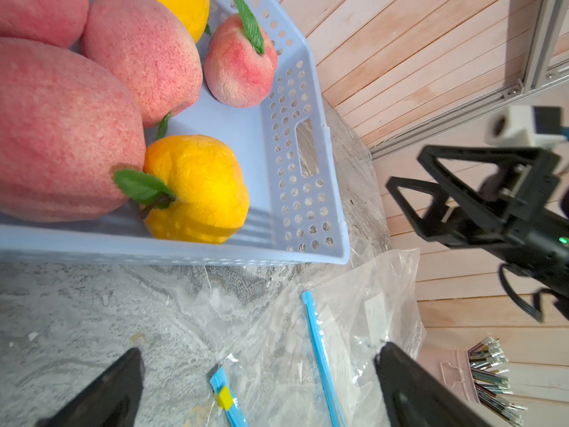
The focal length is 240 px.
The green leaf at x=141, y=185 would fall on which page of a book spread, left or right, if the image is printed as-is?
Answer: left
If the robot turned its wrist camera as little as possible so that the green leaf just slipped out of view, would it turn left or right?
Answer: right
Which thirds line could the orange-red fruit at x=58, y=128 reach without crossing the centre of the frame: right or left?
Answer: left
